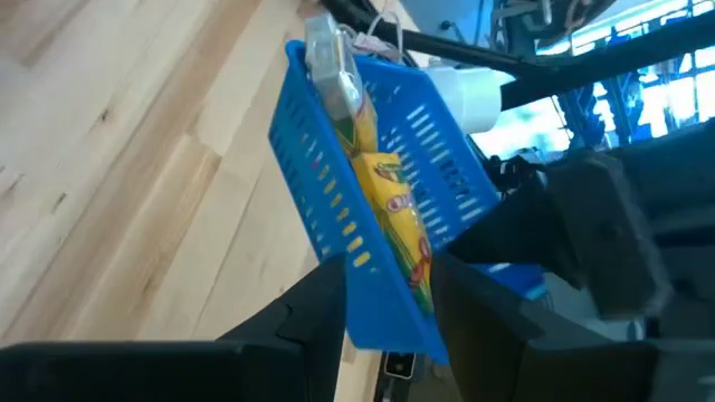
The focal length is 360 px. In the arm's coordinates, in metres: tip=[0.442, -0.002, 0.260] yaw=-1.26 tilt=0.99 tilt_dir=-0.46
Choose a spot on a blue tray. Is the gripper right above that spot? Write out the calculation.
Blue tray: pixel (382, 273)
Where the gripper would land: (127, 296)
Gap right in the image: about 0.027 m
Gap up in the image: about 0.002 m
Image right, in the arm's axes = (cos(yaw), sin(yaw)) = (cos(-1.26), sin(-1.26)) = (0.306, -0.952)
Image up, in the arm's axes = (-sin(yaw), cos(yaw)) = (0.952, 0.306)
Move = gap right * image right + gap up * image up = 0.027 * (0.306, -0.952) + 0.002 * (0.952, 0.306) = (0.010, -0.025) m
Goal = tip + move = (0.442, -0.002) + (0.010, -0.025) = (0.452, -0.027) m
Length of the move = sqrt(0.010^2 + (-0.025)^2) = 0.027 m
Lined up (within 0.02 m)? 0.027 >= 0.02, so no
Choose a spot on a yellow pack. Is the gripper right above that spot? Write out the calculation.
Yellow pack: pixel (393, 218)
Where the gripper would land: (127, 296)
Gap right in the image: about 0.051 m
Gap up in the image: about 0.032 m
Image right, in the arm's axes = (cos(yaw), sin(yaw)) = (cos(-1.26), sin(-1.26)) = (0.306, -0.952)
Image up, in the arm's axes = (-sin(yaw), cos(yaw)) = (0.952, 0.306)
Move = gap right * image right + gap up * image up = 0.051 * (0.306, -0.952) + 0.032 * (0.952, 0.306) = (0.046, -0.039) m
Goal = tip + move = (0.442, -0.002) + (0.046, -0.039) = (0.488, -0.041) m
Length of the move = sqrt(0.046^2 + (-0.039)^2) = 0.060 m
Lined up (within 0.02 m)? 0.060 >= 0.02, so no
